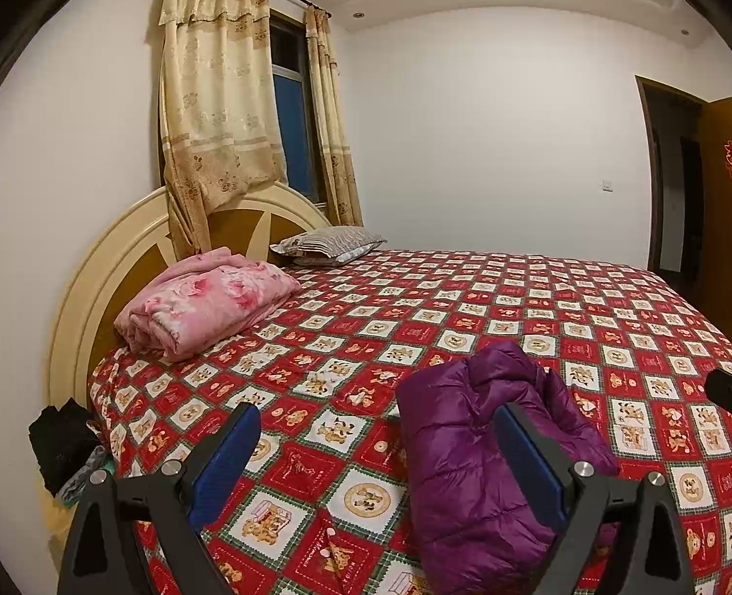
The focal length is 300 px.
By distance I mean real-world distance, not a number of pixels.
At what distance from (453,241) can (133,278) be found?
213.7 centimetres

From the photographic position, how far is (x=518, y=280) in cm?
99.5

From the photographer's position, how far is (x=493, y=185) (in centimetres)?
200.9

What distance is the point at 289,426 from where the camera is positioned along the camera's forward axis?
1.351 ft

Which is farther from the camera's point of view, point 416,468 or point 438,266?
point 438,266

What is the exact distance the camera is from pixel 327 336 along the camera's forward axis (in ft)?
2.395

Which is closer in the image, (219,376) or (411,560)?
(411,560)

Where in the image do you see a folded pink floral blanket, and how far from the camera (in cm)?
(204, 302), 69.7 cm

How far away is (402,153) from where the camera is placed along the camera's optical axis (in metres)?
2.200

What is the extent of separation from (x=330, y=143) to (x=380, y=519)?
2038 mm

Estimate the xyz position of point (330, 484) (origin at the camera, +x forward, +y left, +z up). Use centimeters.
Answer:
(30.1, 4.4, -22.0)

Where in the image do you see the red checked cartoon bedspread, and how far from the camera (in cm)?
[470, 316], 74.0 cm

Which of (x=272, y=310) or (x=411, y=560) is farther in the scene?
(x=272, y=310)

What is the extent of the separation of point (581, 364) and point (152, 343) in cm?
110.2

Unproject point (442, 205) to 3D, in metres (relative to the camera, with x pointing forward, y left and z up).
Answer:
(2.225, -0.598, 0.732)

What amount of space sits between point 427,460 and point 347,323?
1.791 feet

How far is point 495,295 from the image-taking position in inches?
33.81

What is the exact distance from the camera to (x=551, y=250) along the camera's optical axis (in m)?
1.965

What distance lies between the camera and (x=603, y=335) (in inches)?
21.14
